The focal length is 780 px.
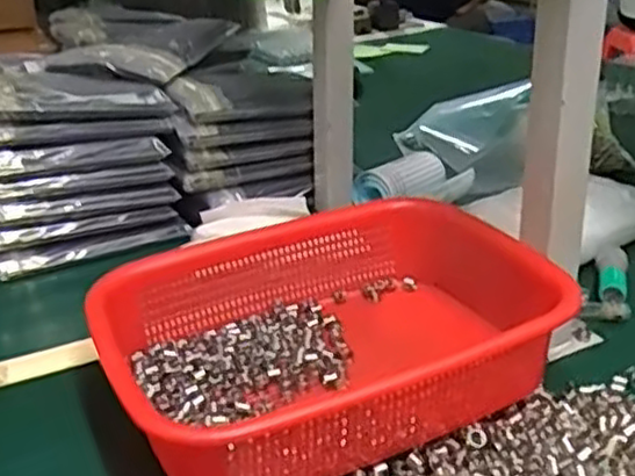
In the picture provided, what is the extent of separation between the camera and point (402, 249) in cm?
62.4

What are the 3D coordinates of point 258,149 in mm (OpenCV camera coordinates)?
(-60, -90, 782)

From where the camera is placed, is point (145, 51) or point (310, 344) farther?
point (145, 51)

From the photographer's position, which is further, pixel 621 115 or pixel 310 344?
pixel 621 115

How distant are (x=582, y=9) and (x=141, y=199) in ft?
1.47

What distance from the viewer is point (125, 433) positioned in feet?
1.68

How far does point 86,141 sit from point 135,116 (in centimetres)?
5.4

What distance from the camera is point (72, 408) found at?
540 mm

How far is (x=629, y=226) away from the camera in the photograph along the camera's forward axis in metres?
0.72

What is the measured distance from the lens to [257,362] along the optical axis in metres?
0.53

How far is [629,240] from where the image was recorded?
727 millimetres

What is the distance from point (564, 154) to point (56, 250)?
46.4 centimetres

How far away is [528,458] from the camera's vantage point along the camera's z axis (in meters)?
0.43

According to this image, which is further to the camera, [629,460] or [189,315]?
[189,315]

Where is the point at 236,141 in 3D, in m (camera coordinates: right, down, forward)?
(-0.081, -0.097, 0.768)

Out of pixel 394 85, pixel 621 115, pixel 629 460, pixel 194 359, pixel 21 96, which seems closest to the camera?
pixel 629 460

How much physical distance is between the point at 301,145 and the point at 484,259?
28.0 centimetres

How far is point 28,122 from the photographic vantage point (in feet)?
2.27

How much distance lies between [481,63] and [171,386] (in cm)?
134.6

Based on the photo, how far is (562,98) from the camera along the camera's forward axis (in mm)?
486

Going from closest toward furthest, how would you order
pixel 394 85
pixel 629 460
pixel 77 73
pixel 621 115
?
pixel 629 460, pixel 77 73, pixel 621 115, pixel 394 85

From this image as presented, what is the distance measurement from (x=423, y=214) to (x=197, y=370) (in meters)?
0.21

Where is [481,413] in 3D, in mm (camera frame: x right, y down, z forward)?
(100, 107, 489)
